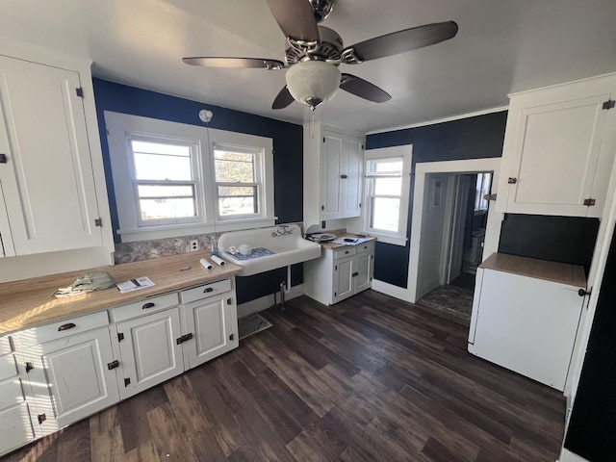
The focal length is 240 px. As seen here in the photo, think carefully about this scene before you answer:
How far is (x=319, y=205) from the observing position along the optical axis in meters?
3.33

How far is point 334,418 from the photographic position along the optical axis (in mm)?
1736

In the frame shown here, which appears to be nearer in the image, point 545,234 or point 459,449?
point 459,449

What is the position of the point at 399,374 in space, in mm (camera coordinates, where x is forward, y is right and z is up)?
(2145, 815, -1276)

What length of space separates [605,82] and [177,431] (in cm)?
393

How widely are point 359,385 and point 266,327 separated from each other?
1.23 meters

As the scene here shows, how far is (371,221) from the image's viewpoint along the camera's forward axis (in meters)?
3.91

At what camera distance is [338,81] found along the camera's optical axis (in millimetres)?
1151

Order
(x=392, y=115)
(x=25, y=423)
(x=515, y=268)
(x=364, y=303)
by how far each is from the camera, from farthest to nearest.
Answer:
(x=364, y=303) > (x=392, y=115) > (x=515, y=268) > (x=25, y=423)

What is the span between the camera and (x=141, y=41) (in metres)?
1.43

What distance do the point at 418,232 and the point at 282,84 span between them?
8.16ft

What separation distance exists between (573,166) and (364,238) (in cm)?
231

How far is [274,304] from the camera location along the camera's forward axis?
336 centimetres

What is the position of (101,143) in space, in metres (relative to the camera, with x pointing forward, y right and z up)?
(2.02, -1.72, 0.73)

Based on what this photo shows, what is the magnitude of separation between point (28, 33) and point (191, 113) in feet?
3.76

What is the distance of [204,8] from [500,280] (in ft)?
9.24

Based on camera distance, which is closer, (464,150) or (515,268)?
(515,268)

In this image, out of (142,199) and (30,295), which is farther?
(142,199)

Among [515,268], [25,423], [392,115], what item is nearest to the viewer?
[25,423]

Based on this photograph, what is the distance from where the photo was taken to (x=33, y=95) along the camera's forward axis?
153 centimetres

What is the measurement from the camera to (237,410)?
1.79 metres

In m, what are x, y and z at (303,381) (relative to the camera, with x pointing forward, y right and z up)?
(2.06, -0.04, -1.29)

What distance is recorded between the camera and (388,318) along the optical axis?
3.08m
